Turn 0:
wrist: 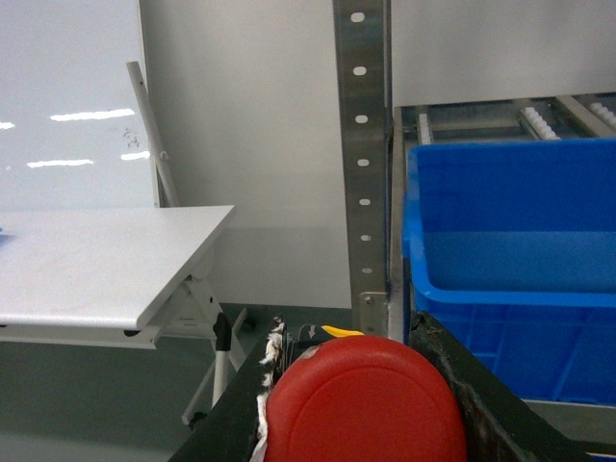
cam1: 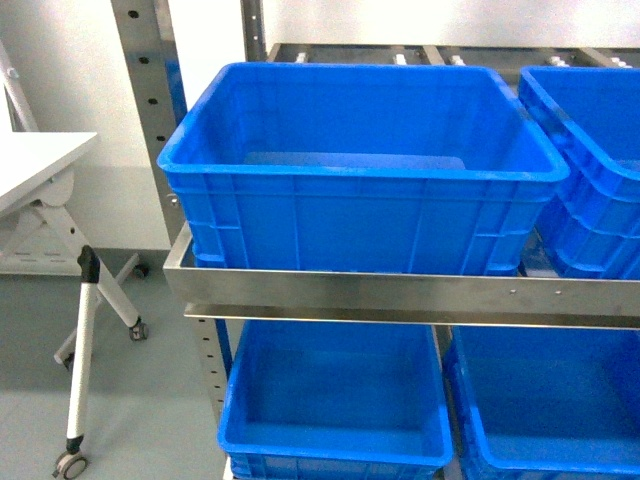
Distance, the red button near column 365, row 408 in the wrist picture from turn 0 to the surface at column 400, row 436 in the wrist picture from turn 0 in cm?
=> 0.7 centimeters
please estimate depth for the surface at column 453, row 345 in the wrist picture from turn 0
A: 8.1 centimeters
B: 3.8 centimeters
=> A
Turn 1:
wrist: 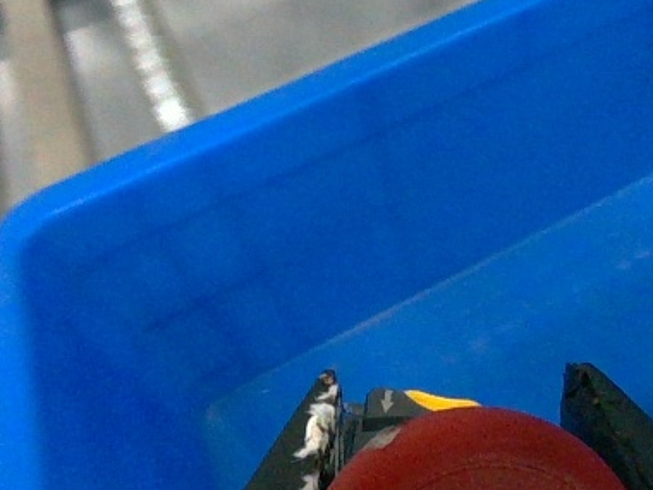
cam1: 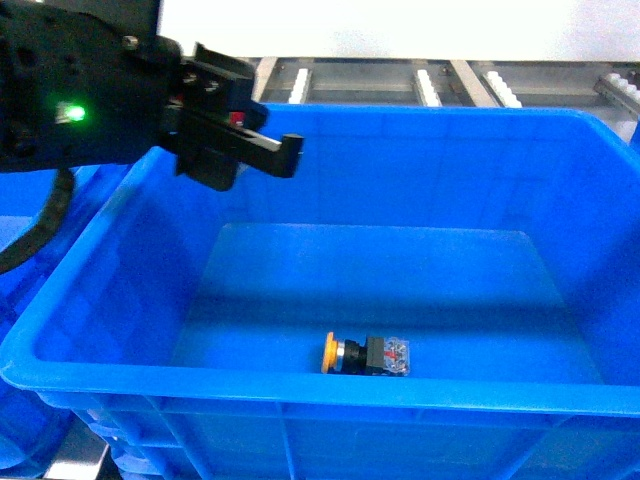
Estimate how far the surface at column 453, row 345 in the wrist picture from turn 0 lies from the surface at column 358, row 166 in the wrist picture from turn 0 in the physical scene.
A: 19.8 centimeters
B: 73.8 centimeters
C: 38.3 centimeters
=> C
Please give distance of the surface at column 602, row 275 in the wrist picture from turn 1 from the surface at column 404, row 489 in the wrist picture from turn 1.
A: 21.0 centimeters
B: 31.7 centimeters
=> B
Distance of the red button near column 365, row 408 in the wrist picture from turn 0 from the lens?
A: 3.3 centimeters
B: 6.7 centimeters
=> B
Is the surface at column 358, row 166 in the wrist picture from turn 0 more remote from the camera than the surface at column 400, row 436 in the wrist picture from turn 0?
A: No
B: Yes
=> B
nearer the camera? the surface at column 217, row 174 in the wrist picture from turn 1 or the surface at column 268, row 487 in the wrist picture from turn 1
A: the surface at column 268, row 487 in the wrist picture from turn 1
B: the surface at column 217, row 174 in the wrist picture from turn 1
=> A
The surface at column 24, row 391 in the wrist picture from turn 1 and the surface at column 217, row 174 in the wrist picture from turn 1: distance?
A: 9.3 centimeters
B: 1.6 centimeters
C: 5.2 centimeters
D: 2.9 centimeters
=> A
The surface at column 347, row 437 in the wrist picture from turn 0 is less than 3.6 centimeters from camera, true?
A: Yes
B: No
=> B
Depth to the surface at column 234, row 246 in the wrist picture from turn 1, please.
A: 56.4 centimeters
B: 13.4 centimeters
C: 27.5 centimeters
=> C
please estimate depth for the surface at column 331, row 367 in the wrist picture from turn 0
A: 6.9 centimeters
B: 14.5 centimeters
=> A
